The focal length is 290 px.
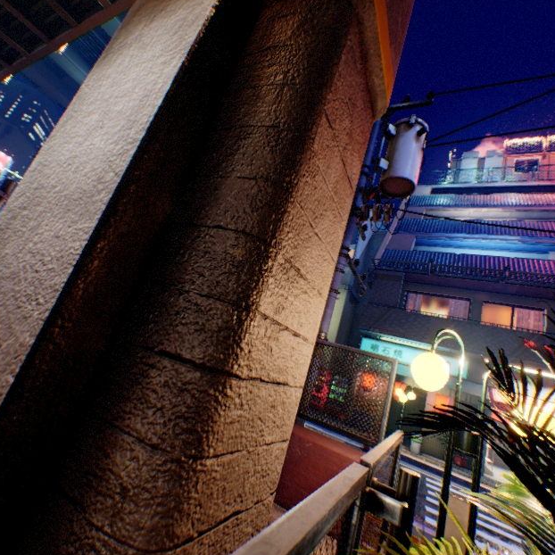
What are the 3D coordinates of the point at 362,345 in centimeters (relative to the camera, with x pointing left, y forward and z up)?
(-413, 1374, -330)

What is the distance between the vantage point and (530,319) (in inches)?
466

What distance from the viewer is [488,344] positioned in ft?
35.4

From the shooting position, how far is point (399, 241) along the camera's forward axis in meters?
15.6

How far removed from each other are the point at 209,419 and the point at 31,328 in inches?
40.9

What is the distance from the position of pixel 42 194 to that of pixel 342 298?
52.8 ft

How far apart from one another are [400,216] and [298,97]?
17872mm

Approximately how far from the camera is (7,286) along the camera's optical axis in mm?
1817

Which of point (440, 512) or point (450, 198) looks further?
point (450, 198)

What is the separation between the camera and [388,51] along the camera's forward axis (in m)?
2.95

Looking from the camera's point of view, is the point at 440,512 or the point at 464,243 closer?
the point at 440,512

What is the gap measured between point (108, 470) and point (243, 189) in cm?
169

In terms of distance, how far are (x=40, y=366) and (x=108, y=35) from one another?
36.7m

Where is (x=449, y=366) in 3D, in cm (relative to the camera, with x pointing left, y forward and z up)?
(-724, 1191, -373)

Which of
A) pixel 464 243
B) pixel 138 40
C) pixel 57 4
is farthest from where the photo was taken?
pixel 464 243

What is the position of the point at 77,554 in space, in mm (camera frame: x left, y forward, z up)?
(925, 1329, -1281)

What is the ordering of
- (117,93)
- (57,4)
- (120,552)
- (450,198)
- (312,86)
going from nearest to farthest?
1. (120,552)
2. (312,86)
3. (117,93)
4. (57,4)
5. (450,198)

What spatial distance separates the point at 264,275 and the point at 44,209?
1664mm

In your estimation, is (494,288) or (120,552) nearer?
(120,552)

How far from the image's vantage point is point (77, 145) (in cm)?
223

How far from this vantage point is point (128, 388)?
1.57 meters

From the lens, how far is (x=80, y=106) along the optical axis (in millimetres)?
2557

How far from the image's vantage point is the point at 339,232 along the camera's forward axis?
8.96ft
